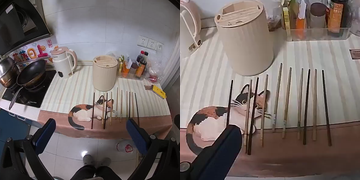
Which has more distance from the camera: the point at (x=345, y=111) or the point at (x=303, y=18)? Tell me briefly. The point at (x=303, y=18) lies farther out.
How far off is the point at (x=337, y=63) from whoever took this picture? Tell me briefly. 59.1 cm, roughly.
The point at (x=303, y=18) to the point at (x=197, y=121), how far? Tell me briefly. Somewhere around 48.1 cm.
